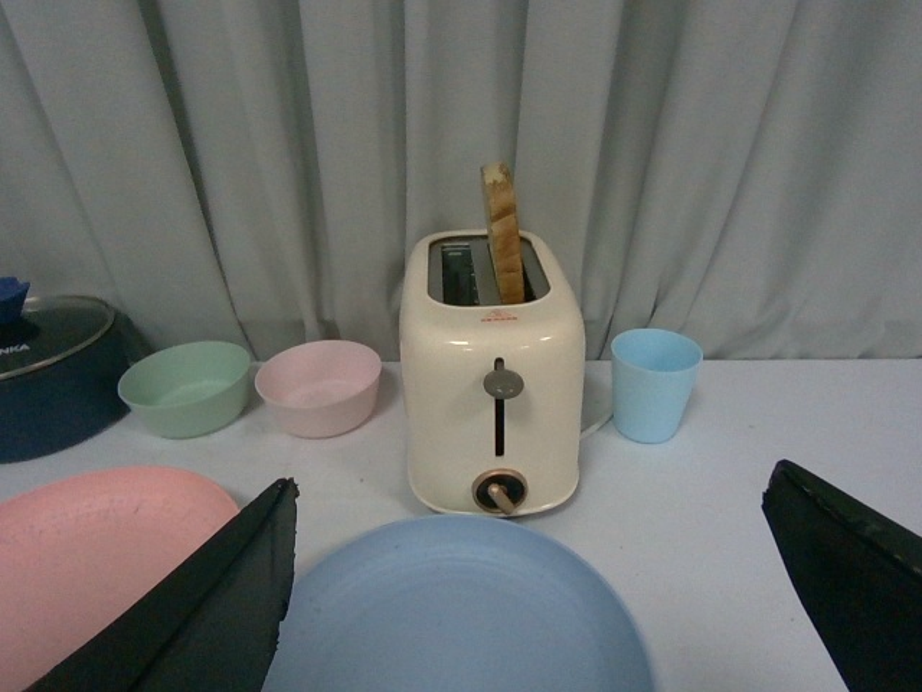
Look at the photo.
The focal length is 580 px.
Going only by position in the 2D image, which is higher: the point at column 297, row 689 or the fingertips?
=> The fingertips
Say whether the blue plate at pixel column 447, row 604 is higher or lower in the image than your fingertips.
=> Lower
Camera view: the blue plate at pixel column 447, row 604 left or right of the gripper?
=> Left
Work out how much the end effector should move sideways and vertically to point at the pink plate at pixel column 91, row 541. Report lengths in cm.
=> Left 28.0 cm, down 25.8 cm
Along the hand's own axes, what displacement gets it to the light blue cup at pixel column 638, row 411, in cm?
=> Right 14.2 cm, down 21.9 cm, forward 32.4 cm
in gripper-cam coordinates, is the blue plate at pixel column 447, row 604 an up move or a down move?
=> Down
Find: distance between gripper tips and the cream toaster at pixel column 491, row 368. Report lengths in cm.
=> Approximately 25.9 cm
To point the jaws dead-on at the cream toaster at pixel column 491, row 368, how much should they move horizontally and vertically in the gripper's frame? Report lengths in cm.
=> Right 1.0 cm, down 11.8 cm
